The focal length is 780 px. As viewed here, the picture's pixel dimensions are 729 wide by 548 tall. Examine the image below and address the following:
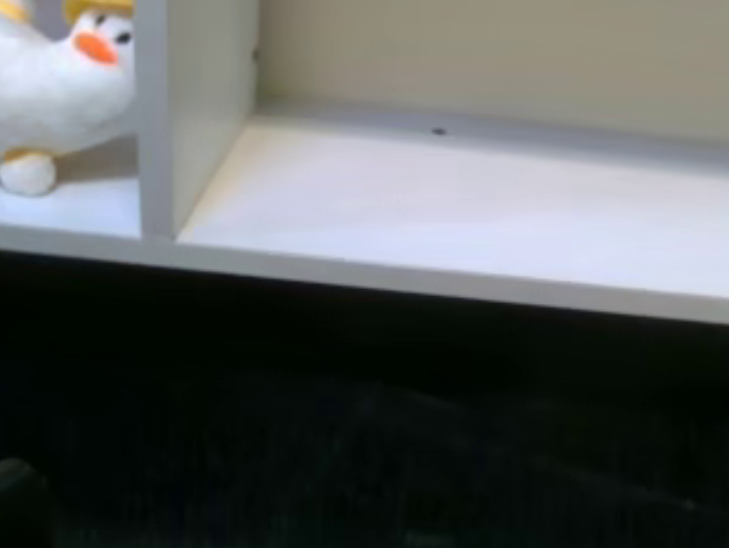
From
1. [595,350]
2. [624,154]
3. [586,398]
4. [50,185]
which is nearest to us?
[50,185]

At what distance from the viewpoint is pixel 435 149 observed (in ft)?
1.40

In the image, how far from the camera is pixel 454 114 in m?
0.47

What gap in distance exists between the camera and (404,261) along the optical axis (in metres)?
0.32

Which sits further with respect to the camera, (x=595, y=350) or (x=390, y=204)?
(x=595, y=350)

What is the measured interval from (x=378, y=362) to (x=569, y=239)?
113 millimetres

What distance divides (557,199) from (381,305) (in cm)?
11.5

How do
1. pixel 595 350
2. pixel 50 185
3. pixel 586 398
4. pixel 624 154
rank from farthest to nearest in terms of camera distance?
pixel 624 154 > pixel 595 350 > pixel 586 398 > pixel 50 185

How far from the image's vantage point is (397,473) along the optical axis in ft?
1.07

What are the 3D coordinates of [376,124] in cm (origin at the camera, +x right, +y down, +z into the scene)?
(0.8, -8.8, 44.9)

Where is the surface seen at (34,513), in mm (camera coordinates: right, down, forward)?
(-39, 29, 96)

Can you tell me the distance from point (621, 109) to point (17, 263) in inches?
14.57

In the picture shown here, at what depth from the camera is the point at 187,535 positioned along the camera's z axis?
0.29 metres

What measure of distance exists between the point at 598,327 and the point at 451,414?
0.12 meters

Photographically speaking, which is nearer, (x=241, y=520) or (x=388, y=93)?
(x=241, y=520)

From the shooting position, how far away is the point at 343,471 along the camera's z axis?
32.6 cm

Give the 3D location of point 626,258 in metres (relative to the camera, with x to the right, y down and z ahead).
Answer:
(0.116, -0.007, 0.336)

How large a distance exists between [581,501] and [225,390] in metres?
0.17

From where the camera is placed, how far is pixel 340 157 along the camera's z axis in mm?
404

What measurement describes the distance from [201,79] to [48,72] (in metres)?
0.06

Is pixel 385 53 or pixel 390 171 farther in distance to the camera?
pixel 385 53

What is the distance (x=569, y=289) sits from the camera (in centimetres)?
31.3

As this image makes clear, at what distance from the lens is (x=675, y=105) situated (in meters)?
0.47
